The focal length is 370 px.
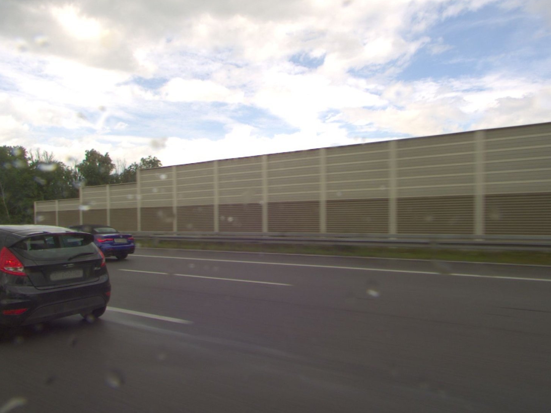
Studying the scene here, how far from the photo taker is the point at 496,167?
18.7 meters

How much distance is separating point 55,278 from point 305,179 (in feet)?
66.3

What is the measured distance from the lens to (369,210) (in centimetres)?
2130

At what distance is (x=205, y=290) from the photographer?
26.2 ft

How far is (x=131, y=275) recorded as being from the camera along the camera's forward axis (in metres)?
4.25

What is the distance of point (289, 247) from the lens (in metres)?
22.3

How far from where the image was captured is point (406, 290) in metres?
8.29

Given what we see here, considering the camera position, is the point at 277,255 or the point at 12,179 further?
the point at 12,179

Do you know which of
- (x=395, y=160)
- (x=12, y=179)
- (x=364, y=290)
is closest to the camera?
(x=364, y=290)

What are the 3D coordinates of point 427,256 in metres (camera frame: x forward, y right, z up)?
(16.43, 6.47, -2.08)

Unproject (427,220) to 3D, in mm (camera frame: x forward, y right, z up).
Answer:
(19860, 7811, -713)

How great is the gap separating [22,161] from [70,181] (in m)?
14.3

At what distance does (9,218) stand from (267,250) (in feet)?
197

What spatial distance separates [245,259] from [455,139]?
40.5 ft

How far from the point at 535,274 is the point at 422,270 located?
287 centimetres

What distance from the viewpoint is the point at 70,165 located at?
7124 centimetres

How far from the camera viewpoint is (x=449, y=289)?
8426mm

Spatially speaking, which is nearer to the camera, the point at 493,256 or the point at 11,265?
the point at 11,265

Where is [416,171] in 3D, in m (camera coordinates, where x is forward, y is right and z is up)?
(20.34, 7.39, 1.74)

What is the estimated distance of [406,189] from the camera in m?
20.6

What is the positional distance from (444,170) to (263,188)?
10.6 metres

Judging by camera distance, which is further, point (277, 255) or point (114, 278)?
point (277, 255)

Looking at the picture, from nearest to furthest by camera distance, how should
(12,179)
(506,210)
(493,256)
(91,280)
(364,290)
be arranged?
(91,280)
(364,290)
(493,256)
(506,210)
(12,179)
